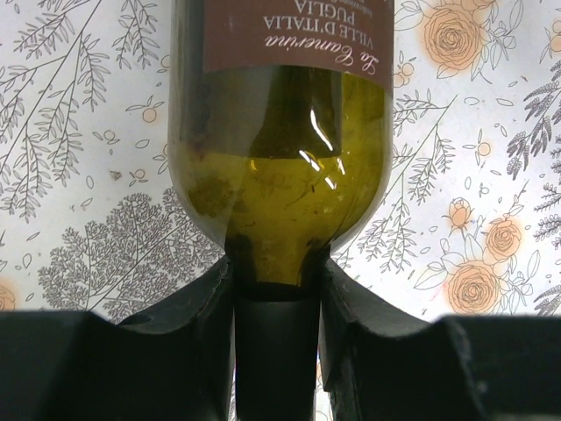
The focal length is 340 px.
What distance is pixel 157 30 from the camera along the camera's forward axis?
202mm

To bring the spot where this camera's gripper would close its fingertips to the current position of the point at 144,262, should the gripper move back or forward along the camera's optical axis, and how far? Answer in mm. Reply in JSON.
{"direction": "forward", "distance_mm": 61}

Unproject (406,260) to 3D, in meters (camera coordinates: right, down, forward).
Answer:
(0.084, 0.031, 0.231)

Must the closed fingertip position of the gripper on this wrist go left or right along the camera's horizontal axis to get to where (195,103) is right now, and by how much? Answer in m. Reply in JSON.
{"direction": "left", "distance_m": 0.021}

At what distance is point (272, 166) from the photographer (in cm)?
8.7

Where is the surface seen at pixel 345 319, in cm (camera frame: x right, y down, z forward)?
(1.4, 2.4, 7.6)

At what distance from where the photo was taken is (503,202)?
237 millimetres

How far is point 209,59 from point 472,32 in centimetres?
21.8

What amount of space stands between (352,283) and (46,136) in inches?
7.80

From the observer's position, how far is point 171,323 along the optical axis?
70 millimetres

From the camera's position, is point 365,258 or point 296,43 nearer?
point 296,43

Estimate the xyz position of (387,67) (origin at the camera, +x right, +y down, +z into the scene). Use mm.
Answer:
(30, -41, 96)

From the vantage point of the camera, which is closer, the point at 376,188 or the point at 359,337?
the point at 359,337

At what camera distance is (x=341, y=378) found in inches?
3.23

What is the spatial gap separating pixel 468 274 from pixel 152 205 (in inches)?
8.54

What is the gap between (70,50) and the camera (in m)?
0.20

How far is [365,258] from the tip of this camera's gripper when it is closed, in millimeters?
98

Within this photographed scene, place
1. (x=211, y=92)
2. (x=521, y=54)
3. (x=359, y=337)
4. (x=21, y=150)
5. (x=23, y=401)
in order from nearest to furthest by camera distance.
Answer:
(x=23, y=401) → (x=359, y=337) → (x=211, y=92) → (x=21, y=150) → (x=521, y=54)

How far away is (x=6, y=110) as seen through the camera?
0.642 feet

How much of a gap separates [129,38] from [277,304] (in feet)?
0.61

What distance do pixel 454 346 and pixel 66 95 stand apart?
23.4 cm

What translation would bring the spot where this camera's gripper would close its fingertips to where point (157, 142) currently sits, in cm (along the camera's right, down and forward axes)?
(-7.4, -6.2, 5.8)

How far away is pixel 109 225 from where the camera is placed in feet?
0.68

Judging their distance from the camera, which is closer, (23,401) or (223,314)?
(23,401)

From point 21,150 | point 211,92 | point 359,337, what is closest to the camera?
point 359,337

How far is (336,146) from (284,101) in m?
0.02

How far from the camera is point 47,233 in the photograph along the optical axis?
20.3 cm
